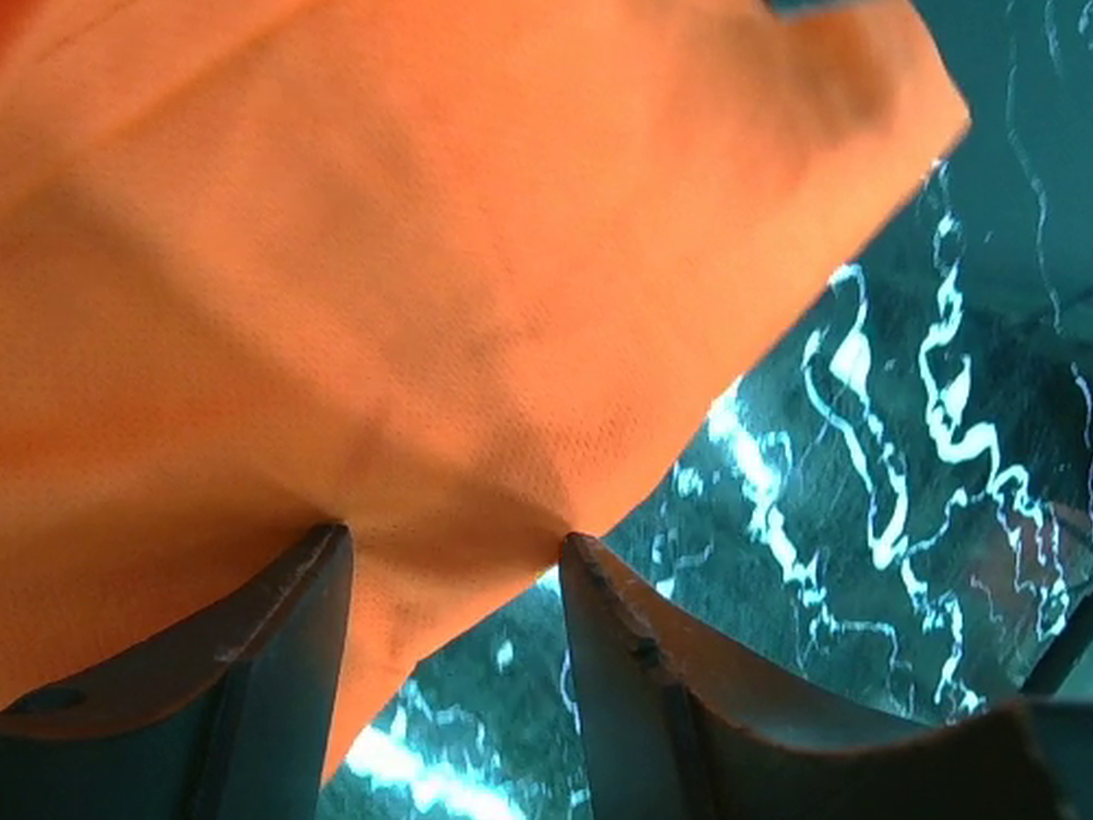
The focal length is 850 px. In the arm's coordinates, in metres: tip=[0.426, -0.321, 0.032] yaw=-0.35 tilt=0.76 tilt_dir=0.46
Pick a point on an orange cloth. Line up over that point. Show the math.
Orange cloth: pixel (193, 234)
Spot straight below the gripper: (445, 546)
Error right in the image ≈ -0.040 m
Error up in the image ≈ 0.056 m
Image right, in the arm's axes = (cos(yaw), sin(yaw)) = (cos(-0.35), sin(-0.35)) = (0.939, -0.343)
Image up, in the arm's axes = (-sin(yaw), cos(yaw)) = (0.343, 0.939)
Move = error right * image right + error up * image up = -0.040 * (0.939, -0.343) + 0.056 * (0.343, 0.939) = (-0.018, 0.066) m
New position = tip + move = (0.426, -0.321) + (-0.018, 0.066) = (0.408, -0.255) m
Distance to move = sqrt((-0.018)^2 + 0.066^2) = 0.068 m
Lined up to begin with (within 0.02 m)? 0.068 >= 0.02, so no
